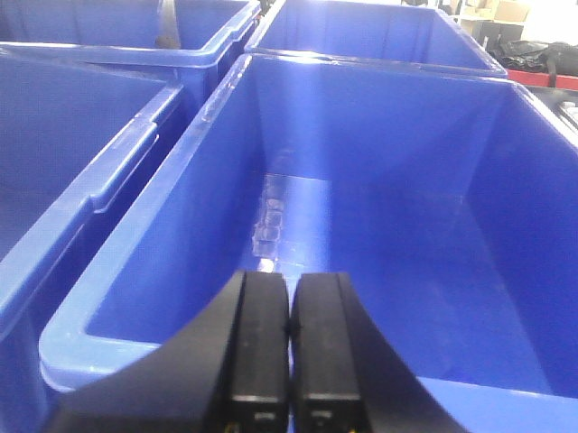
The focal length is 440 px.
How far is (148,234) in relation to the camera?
0.866ft

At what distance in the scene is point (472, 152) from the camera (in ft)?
1.924

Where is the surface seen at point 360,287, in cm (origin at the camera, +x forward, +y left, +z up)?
(46.4, -8.7, -9.5)

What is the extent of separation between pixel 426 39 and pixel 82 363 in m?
0.910

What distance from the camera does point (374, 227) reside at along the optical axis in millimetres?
550

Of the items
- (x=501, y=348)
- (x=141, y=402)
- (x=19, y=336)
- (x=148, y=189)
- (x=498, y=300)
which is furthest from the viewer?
(x=498, y=300)

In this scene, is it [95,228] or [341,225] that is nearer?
[95,228]

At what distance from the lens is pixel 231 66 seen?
1.728 ft

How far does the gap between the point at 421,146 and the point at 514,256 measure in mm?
187

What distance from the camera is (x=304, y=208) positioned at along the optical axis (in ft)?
1.881

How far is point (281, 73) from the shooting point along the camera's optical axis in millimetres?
567

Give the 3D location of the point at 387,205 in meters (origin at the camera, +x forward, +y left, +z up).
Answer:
(0.592, -0.147, -0.012)

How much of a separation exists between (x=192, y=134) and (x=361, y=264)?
0.791 ft

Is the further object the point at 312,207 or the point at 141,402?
the point at 312,207

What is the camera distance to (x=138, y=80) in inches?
18.62

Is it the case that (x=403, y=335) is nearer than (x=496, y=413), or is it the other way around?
(x=496, y=413)

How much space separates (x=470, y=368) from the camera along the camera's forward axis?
390 mm

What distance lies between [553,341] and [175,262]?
327mm

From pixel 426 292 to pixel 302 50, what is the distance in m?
0.650

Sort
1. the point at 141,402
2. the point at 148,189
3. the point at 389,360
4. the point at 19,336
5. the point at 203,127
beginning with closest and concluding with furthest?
1. the point at 141,402
2. the point at 389,360
3. the point at 19,336
4. the point at 148,189
5. the point at 203,127

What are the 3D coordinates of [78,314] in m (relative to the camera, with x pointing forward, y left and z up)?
(0.205, 0.091, -0.054)

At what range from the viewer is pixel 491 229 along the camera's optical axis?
0.528 meters

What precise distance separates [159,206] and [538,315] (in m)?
0.356
